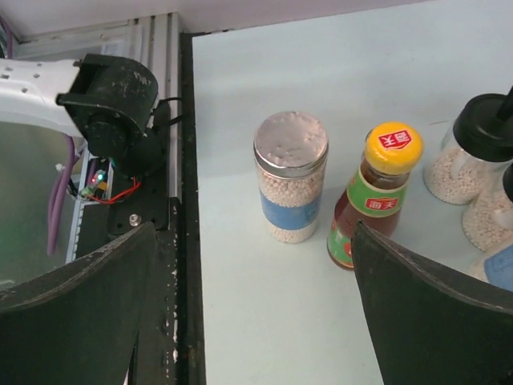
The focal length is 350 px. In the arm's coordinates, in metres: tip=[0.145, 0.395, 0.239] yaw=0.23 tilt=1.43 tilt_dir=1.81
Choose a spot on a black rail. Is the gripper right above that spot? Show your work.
Black rail: pixel (187, 241)
Spot straight below the gripper: (275, 325)
Offset right in the image ≈ -0.098 m
Offset up in the image ≈ 0.096 m
Image right, in the arm's axes = (cos(yaw), sin(yaw)) = (cos(0.23), sin(0.23)) = (0.974, 0.228)
Image up, in the arm's axes = (-sin(yaw), cos(yaw)) = (-0.228, 0.974)
Move = offset right · image right + offset up · image up = -0.098 · (0.974, 0.228) + 0.096 · (-0.228, 0.974) = (-0.117, 0.071) m
Target = tip + move = (0.145, 0.395) + (-0.117, 0.071) = (0.028, 0.466) m
Length of the move = √((-0.117)² + 0.071²) = 0.137 m
Lined up (within 0.02 m)? 0.137 ≥ 0.02, so no
